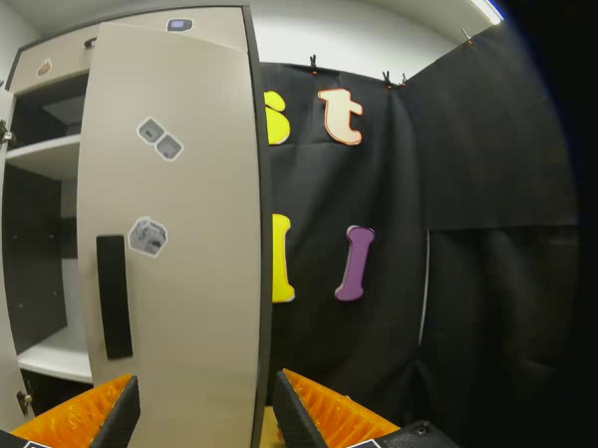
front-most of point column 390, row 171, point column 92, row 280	point column 92, row 280
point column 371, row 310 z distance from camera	1086 mm
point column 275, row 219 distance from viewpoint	952 mm
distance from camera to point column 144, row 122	344 mm
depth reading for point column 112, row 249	299 mm
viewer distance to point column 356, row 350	1067 mm
